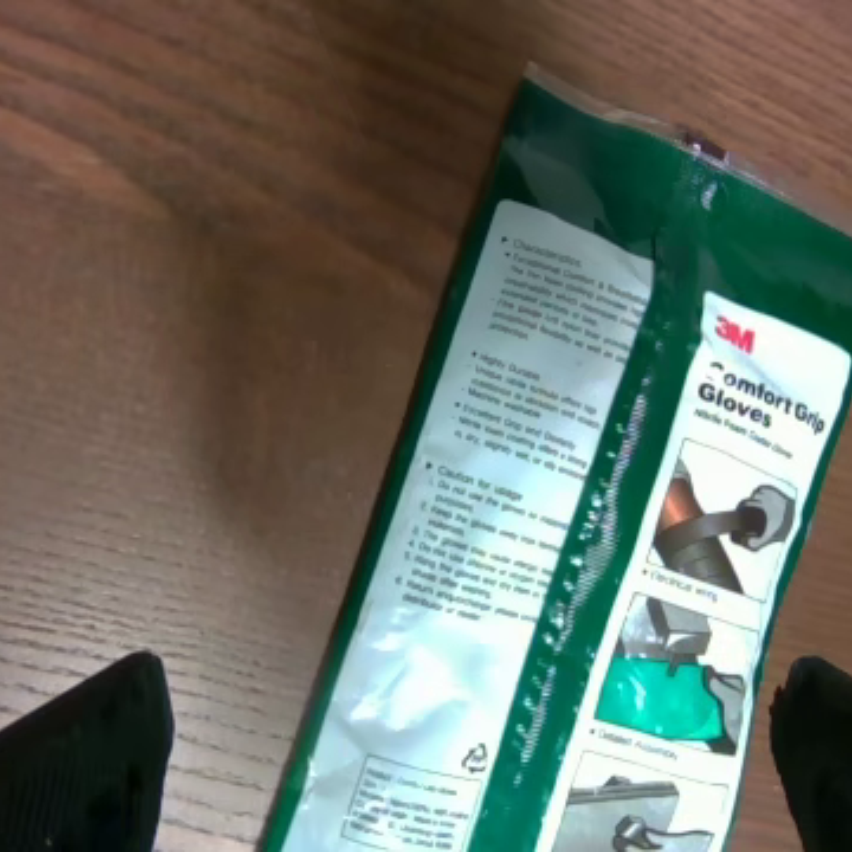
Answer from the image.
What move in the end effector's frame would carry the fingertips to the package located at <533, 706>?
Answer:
19 millimeters to the right, then 94 millimeters down, then 89 millimeters forward.
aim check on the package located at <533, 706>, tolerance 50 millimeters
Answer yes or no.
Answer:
No.
